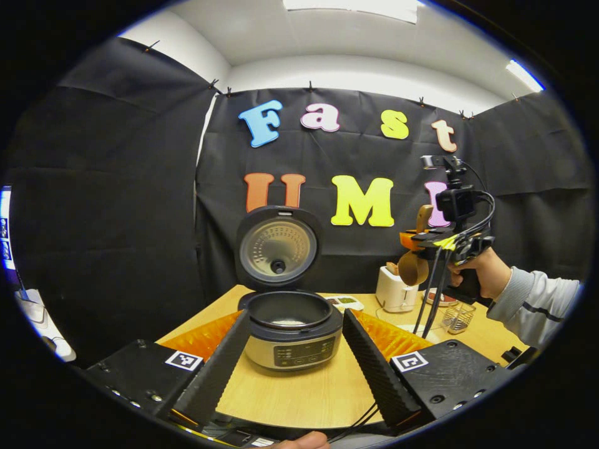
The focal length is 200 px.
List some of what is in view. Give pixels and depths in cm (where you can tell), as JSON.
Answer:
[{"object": "pale wooden counter", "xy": [306, 387]}, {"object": "open silver rice cooker", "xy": [292, 330], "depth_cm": 30.8}]

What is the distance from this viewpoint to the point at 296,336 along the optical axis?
0.956 ft

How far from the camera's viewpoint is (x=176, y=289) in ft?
2.611

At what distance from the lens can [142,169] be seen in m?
0.619

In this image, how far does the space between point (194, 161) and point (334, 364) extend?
1.111 meters

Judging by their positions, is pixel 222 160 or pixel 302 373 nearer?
pixel 302 373

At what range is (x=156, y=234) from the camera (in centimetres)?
71.6

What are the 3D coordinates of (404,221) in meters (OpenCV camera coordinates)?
(0.522, -0.016, 0.901)

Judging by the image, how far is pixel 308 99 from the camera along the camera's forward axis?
95.2 cm

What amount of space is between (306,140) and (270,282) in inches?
32.08

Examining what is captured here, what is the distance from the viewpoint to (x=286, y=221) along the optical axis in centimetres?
44.2

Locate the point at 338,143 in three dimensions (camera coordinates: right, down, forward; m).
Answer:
(0.197, -0.470, 0.931)

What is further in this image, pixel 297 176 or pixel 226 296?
pixel 297 176

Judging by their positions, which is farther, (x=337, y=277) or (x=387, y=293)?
(x=337, y=277)

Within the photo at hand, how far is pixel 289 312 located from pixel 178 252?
0.679 metres

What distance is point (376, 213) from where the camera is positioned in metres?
0.908

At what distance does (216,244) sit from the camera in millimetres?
954

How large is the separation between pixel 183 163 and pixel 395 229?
1119 mm
